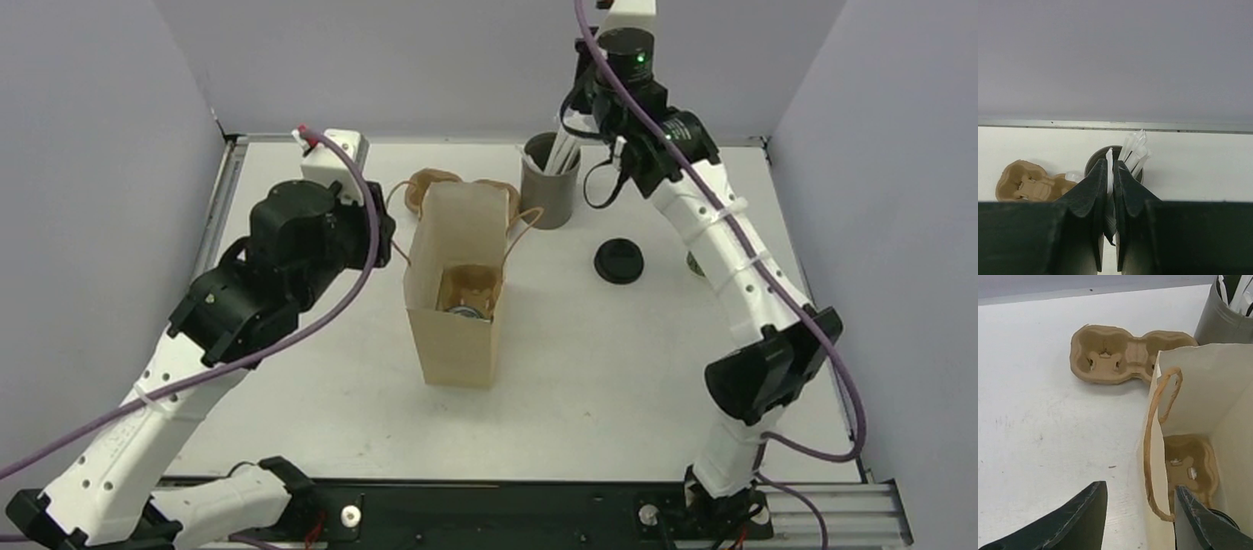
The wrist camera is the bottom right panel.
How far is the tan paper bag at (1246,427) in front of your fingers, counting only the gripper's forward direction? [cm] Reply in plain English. The along-axis distance from the fingertips to the tan paper bag at (1246,427) works out to 17.4 centimetres.
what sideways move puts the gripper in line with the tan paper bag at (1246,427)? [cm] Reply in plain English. Compared with the fingertips, the tan paper bag at (1246,427) sits off to the side by 11.5 centimetres to the right.
